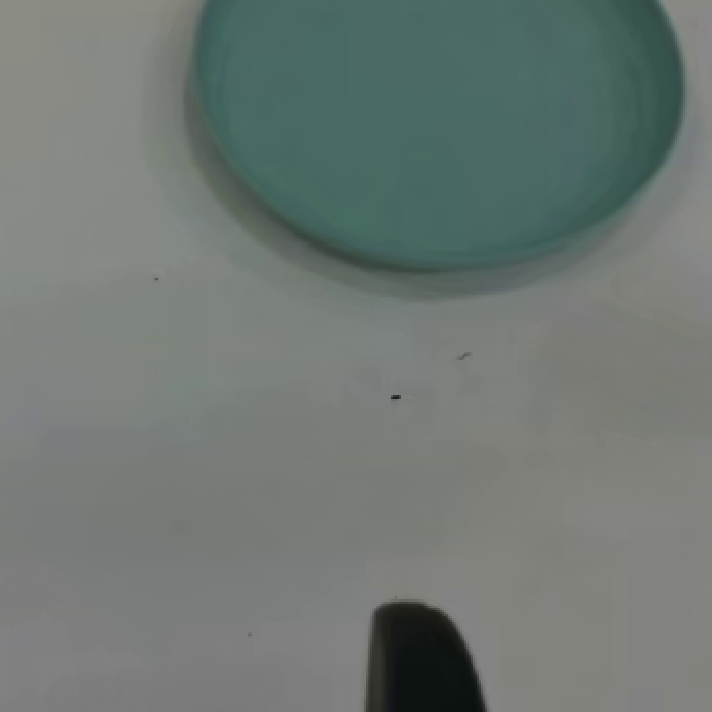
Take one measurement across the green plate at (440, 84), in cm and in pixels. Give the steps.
True size ~ 19.7 cm
Edge pixels: (197, 85), (682, 85)
Apparent size = 682 - 197 = 485 px
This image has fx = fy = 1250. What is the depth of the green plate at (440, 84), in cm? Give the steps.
Distance from the camera = focal length * true size / apparent size = 1250 * 19.7 / 485 = 50.8 cm
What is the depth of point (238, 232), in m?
0.503
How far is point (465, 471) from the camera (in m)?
0.457
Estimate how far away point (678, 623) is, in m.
0.433
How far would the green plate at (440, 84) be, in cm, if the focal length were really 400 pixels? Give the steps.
Distance from the camera = focal length * true size / apparent size = 400 * 19.7 / 485 = 16.2 cm
